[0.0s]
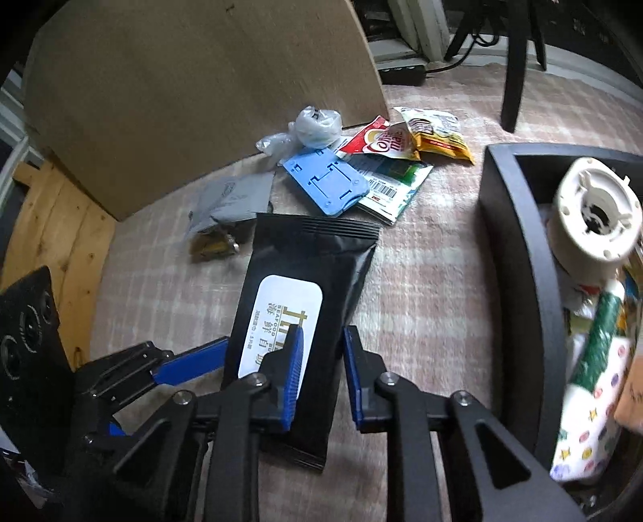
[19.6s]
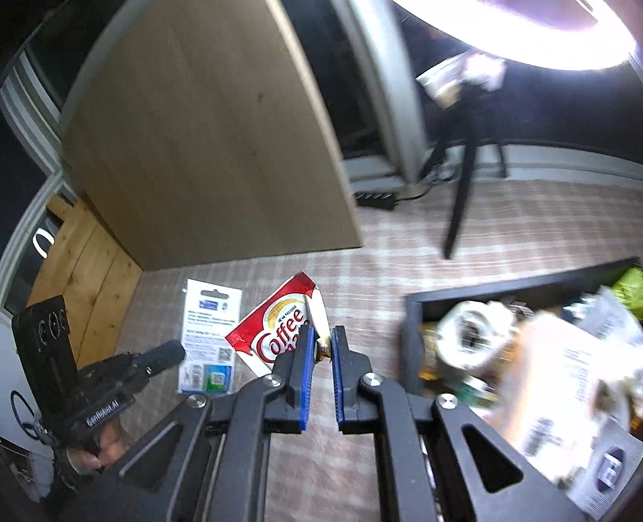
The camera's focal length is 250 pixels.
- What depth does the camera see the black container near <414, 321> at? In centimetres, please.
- 19.8 cm or so.
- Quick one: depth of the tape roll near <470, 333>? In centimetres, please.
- Close to 16.8 cm.
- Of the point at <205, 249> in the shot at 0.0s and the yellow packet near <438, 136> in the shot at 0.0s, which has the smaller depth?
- It looks like the yellow packet near <438, 136> in the shot at 0.0s is nearer.
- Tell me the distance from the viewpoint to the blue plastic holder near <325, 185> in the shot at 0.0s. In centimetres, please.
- Roughly 16.4 cm.
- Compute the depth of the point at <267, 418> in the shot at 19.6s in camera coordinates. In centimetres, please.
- It's 6.3 cm away.
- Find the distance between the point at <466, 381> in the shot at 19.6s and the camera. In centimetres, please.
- It's 15.5 cm away.
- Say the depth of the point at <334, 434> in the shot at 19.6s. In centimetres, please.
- Estimated at 20.1 cm.
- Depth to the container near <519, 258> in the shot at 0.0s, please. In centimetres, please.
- Looks like 8.4 cm.
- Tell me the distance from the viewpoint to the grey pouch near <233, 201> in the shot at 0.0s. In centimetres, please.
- It's about 18.2 cm away.
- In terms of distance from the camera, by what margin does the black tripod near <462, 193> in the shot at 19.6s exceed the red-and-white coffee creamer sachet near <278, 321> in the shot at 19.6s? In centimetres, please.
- About 11.1 cm further away.
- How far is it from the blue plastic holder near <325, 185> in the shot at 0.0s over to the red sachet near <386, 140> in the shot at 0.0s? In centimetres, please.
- Just about 5.8 cm.
